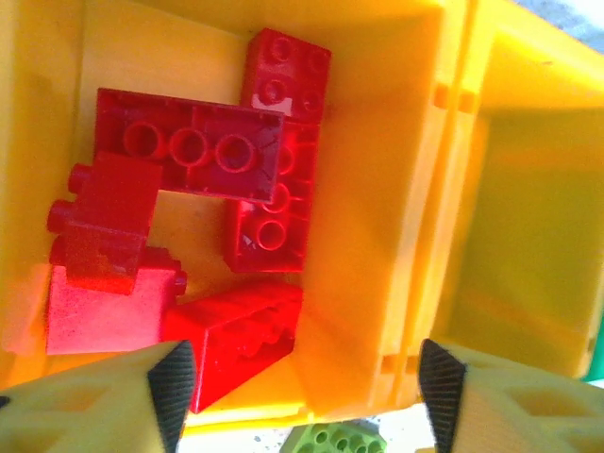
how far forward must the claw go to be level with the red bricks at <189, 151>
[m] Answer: approximately 0.056 meters
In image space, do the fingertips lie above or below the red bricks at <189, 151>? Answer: below
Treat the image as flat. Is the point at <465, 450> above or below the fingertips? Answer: below
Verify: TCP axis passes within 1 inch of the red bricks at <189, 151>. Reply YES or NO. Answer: NO
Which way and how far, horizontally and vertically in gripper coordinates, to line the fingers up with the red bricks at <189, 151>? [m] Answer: left 0.041 meters / up 0.038 meters
